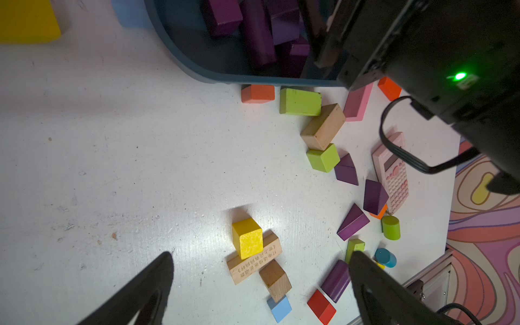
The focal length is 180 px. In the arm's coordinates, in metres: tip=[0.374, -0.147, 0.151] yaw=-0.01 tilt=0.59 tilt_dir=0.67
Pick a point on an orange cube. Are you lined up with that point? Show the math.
Orange cube: at (257, 93)
Spot straight below the gripper: (208, 194)
Gap right in the image ≈ 0.049 m
Gap up in the image ≈ 0.104 m
Image right, in the arm's axes = (cos(yaw), sin(yaw)) = (cos(-0.01), sin(-0.01)) = (1.000, -0.010)
Image up, in the arm's axes = (-sin(yaw), cos(yaw)) = (0.010, 1.000)
Move = gap right * image right + gap up * image up = 0.049 * (1.000, -0.010) + 0.104 * (0.010, 1.000) = (0.050, 0.104) m
Target = tip + move = (0.374, -0.147) + (0.050, 0.104) = (0.424, -0.043) m
Length of the move = sqrt(0.050^2 + 0.104^2) = 0.115 m
Lined up (within 0.02 m)? 0.115 >= 0.02, so no
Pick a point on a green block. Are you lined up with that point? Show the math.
Green block: at (300, 102)
Spot straight below the gripper: (208, 194)
Gap right in the image ≈ 0.118 m
Gap up in the image ≈ 0.103 m
Image right, in the arm's axes = (cos(yaw), sin(yaw)) = (cos(-0.01), sin(-0.01)) = (1.000, -0.010)
Image up, in the arm's axes = (-sin(yaw), cos(yaw)) = (0.010, 1.000)
Move = gap right * image right + gap up * image up = 0.118 * (1.000, -0.010) + 0.103 * (0.010, 1.000) = (0.119, 0.102) m
Target = tip + move = (0.374, -0.147) + (0.119, 0.102) = (0.493, -0.045) m
Length of the move = sqrt(0.119^2 + 0.102^2) = 0.157 m
Lined up (within 0.02 m)? 0.157 >= 0.02, so no
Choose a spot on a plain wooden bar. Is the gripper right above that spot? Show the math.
Plain wooden bar: at (254, 262)
Spot straight below the gripper: (208, 194)
Gap right in the image ≈ 0.053 m
Gap up in the image ≈ -0.089 m
Image right, in the arm's axes = (cos(yaw), sin(yaw)) = (cos(-0.01), sin(-0.01)) = (1.000, -0.010)
Image up, in the arm's axes = (-sin(yaw), cos(yaw)) = (0.010, 1.000)
Move = gap right * image right + gap up * image up = 0.053 * (1.000, -0.010) + (-0.089) * (0.010, 1.000) = (0.052, -0.090) m
Target = tip + move = (0.374, -0.147) + (0.052, -0.090) = (0.426, -0.237) m
Length of the move = sqrt(0.052^2 + (-0.090)^2) = 0.104 m
Lined up (within 0.02 m)? 0.104 >= 0.02, so no
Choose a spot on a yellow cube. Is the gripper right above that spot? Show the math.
Yellow cube: at (247, 237)
Spot straight below the gripper: (208, 194)
Gap right in the image ≈ 0.037 m
Gap up in the image ≈ -0.047 m
Image right, in the arm's axes = (cos(yaw), sin(yaw)) = (cos(-0.01), sin(-0.01)) = (1.000, -0.010)
Image up, in the arm's axes = (-sin(yaw), cos(yaw)) = (0.010, 1.000)
Move = gap right * image right + gap up * image up = 0.037 * (1.000, -0.010) + (-0.047) * (0.010, 1.000) = (0.037, -0.047) m
Target = tip + move = (0.374, -0.147) + (0.037, -0.047) = (0.411, -0.194) m
Length of the move = sqrt(0.037^2 + (-0.047)^2) = 0.060 m
Lined up (within 0.02 m)? 0.060 >= 0.02, so no
